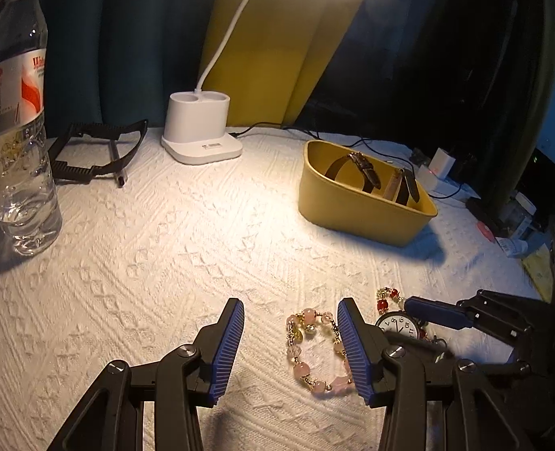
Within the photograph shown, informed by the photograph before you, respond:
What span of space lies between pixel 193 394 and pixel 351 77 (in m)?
0.749

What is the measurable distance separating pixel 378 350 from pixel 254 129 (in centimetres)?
43.0

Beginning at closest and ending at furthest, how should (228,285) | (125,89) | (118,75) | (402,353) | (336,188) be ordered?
(402,353) < (228,285) < (336,188) < (118,75) < (125,89)

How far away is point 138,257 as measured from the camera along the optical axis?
6.65 inches

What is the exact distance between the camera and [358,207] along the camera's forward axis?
232 mm

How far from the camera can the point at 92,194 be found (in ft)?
0.667

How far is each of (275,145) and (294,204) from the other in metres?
0.161

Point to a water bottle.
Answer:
(15,136)

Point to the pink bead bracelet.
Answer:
(321, 350)

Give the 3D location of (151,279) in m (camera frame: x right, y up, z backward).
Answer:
(-0.090, -0.037, -0.159)

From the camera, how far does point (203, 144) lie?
314 mm

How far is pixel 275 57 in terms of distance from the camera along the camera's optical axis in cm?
34.2

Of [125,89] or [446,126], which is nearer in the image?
[125,89]

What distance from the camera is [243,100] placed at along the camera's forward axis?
0.390 metres

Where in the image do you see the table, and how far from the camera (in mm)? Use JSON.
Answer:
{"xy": [140, 265], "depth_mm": 164}

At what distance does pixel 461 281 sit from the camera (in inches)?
9.69

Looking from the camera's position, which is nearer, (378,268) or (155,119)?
(378,268)

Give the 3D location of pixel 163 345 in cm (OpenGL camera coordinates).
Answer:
(-7.0, -7.1, -12.6)

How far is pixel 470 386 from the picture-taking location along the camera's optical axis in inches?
1.93

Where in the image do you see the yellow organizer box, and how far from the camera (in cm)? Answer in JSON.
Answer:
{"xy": [358, 201], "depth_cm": 22.6}

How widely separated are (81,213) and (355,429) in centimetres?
27.8
